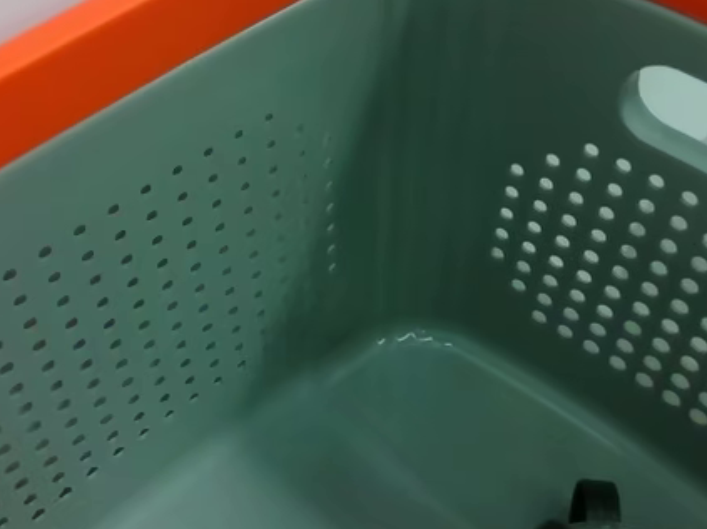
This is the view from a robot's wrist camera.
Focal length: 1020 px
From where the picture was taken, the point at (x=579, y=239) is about 0.325 m away.
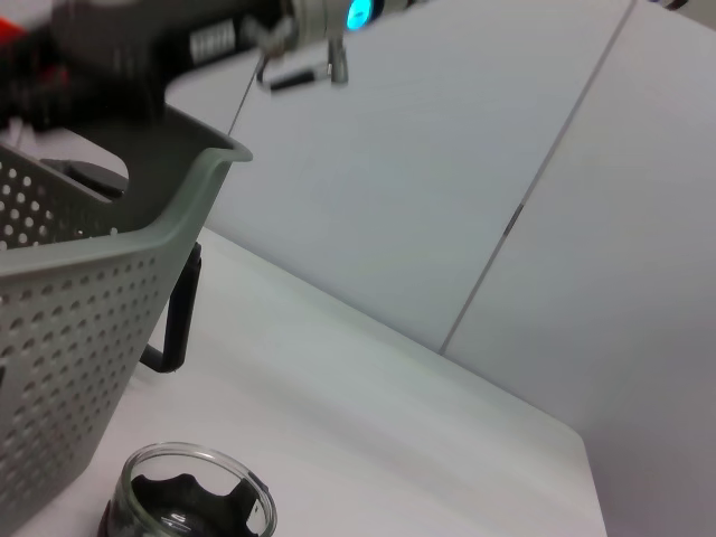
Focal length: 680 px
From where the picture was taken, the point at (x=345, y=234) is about 0.911 m away.
